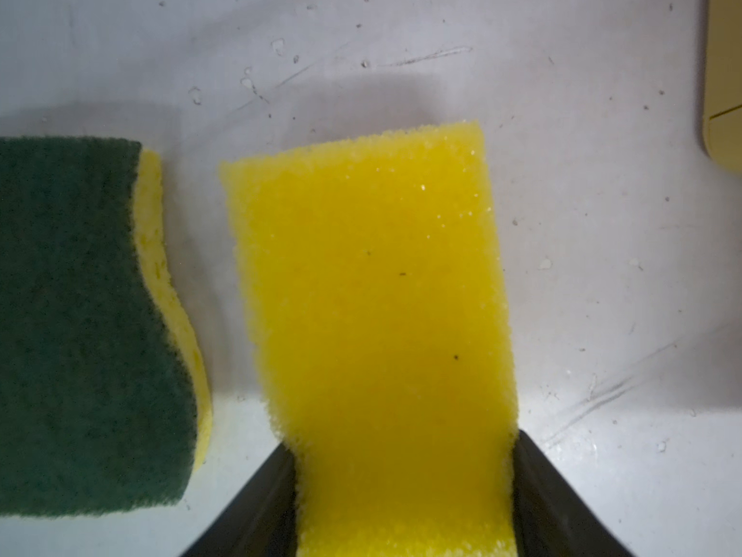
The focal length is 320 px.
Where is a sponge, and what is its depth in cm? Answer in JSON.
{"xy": [88, 403], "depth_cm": 10.1}
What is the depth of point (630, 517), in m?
0.130
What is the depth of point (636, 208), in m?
0.120
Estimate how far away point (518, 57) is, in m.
0.115
